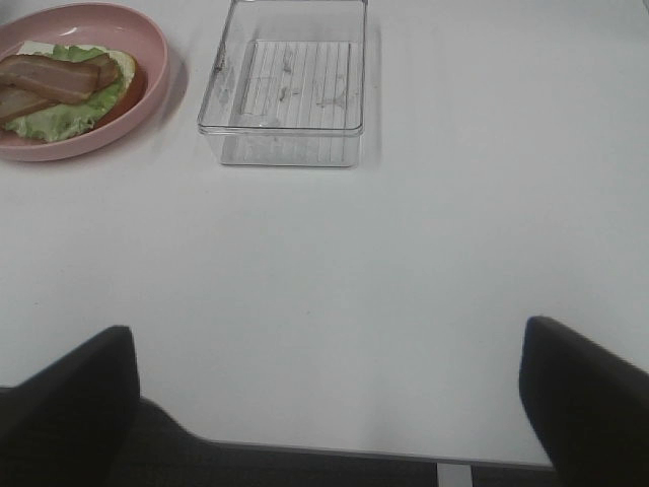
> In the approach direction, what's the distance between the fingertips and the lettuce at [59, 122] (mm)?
345 mm
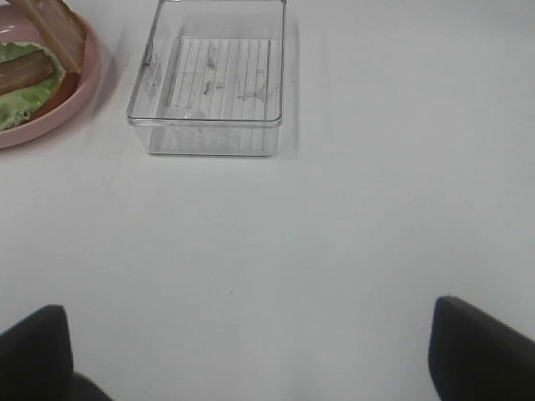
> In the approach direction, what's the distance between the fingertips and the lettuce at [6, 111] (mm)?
347 mm
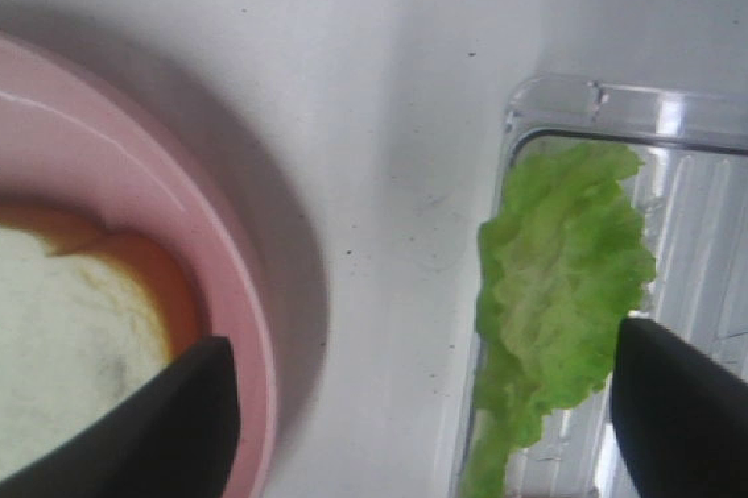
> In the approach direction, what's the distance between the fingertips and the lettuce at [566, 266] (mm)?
78 mm
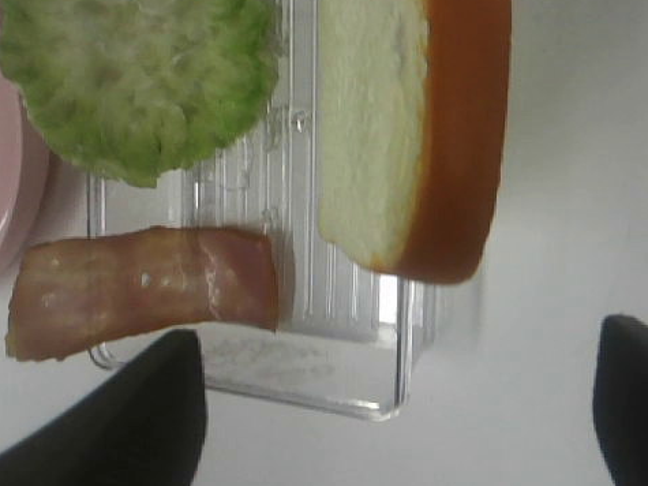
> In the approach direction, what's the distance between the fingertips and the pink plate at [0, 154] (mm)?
228 mm
